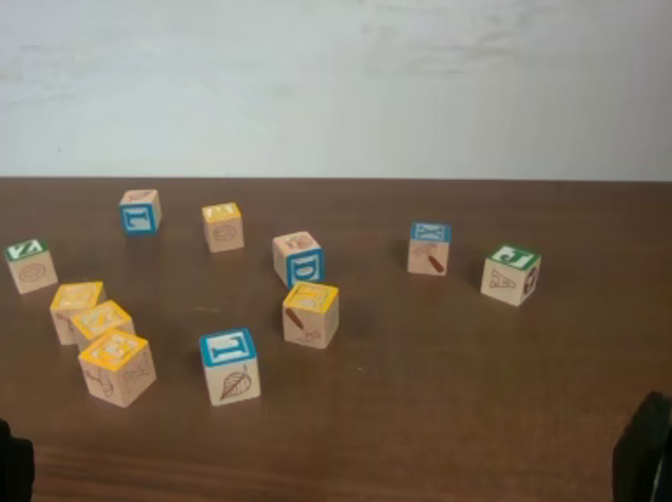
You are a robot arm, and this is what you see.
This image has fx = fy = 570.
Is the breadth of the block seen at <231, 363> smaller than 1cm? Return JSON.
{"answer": false}
